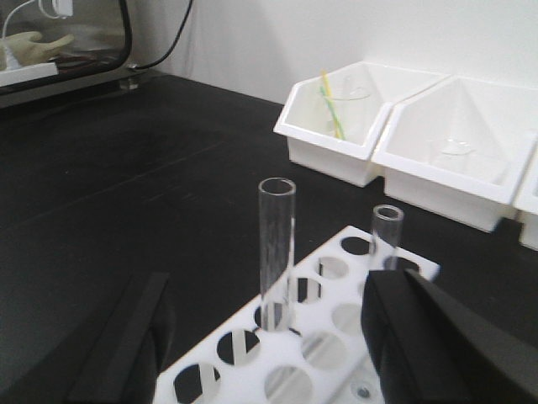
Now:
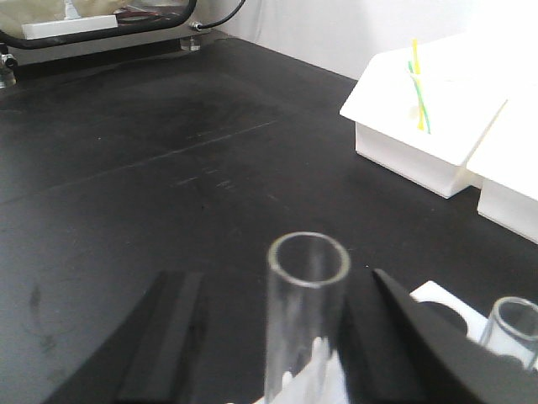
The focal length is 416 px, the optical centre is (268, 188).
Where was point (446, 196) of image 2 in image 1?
[362, 185]
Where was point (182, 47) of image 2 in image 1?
[122, 87]
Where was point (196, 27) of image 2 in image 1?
[133, 68]
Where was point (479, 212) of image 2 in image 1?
[386, 194]
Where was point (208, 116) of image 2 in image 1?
[160, 145]
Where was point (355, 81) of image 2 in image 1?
[281, 105]
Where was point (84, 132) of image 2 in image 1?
[50, 168]
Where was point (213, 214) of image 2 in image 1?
[184, 219]
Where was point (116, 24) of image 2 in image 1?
[57, 71]
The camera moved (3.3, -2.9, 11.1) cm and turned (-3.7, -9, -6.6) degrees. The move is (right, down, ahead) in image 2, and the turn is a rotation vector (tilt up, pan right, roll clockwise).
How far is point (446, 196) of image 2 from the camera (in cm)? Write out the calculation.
Match in image 1: (362, 185)
Lens distortion: small
Corrected for the turn = (362, 185) rotated by (3.7, 9, 6.6) degrees = (435, 173)
Shift in y = 173 − 196 = -23 px
Pixels from centre = 173 − 188 = -15 px
Depth = (focal length × move down − pixels from centre × move ahead) ÷ shift = (416 × (-2.9) − (-15) × 11.1) ÷ (-23) = (-1206.4 − (-166.5)) ÷ (-23) = -1039.9 ÷ (-23) = 45.2 cm
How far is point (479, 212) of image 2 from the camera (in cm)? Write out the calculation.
Match in image 1: (386, 194)
Lens distortion: small
Corrected for the turn = (386, 194) rotated by (3.7, 9, 6.6) degrees = (460, 185)
Shift in y = 185 − 212 = -27 px
Pixels from centre = 185 − 188 = -3 px
Depth = (focal length × move down − pixels from centre × move ahead) ÷ shift = (416 × (-2.9) − (-3) × 11.1) ÷ (-27) = (-1206.4 − (-33.3)) ÷ (-27) = -1173.1 ÷ (-27) = 43.4 cm
